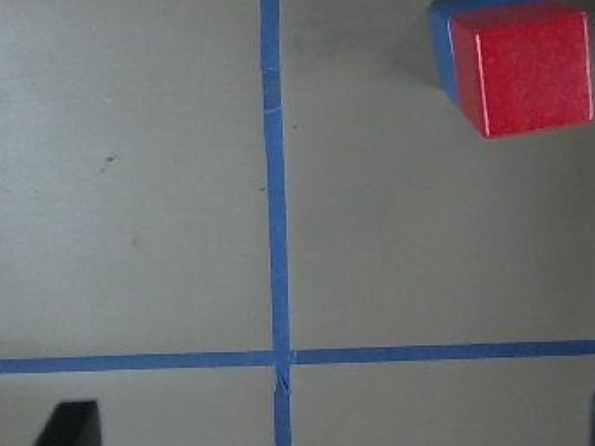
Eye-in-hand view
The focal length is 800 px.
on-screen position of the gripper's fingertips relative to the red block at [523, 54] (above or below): below
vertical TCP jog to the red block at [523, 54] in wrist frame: up by 2.8 inches
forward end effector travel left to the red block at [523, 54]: 7.5 inches
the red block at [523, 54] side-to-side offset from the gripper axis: right by 3.6 inches
